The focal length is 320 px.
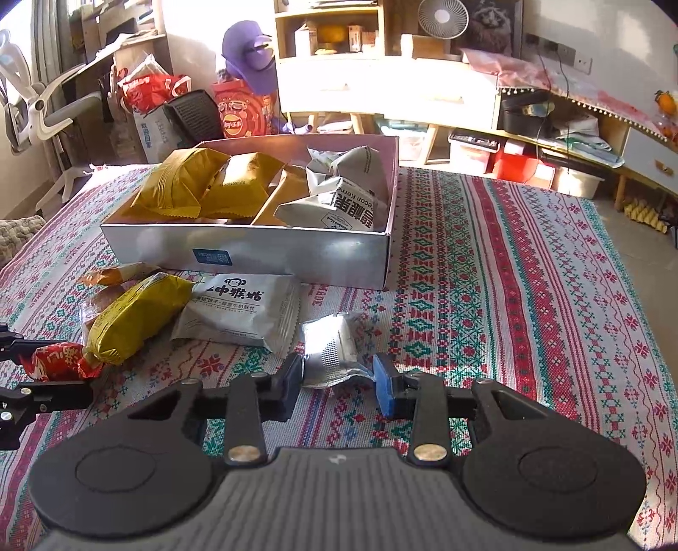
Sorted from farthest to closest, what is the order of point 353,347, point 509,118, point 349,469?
point 509,118 → point 353,347 → point 349,469

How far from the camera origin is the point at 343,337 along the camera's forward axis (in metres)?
0.146

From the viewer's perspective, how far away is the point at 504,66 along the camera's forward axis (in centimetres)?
71.8

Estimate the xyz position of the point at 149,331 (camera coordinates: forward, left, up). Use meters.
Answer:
(0.169, 0.115, -0.027)

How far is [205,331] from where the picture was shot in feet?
0.596

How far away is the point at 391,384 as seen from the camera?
0.318ft

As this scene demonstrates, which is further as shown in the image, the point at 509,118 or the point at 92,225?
the point at 509,118

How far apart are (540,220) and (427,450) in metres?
0.307

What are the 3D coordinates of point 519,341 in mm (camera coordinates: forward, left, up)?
(174, -116, -34)

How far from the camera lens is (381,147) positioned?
1.053ft

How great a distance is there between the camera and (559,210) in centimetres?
28.8

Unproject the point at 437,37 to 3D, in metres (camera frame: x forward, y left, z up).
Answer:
(0.768, -0.338, 0.839)

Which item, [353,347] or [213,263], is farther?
[213,263]

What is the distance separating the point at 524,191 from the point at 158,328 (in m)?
0.387

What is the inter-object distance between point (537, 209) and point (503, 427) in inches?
12.46

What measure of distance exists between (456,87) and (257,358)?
1032 mm

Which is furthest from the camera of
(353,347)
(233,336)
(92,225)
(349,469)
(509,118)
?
(509,118)

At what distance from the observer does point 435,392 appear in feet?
0.272

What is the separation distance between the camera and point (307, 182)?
25.7 cm

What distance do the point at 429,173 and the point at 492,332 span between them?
22.7 centimetres

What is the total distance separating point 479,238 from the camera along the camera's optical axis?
9.83 inches

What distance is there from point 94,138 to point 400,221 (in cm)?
190.1
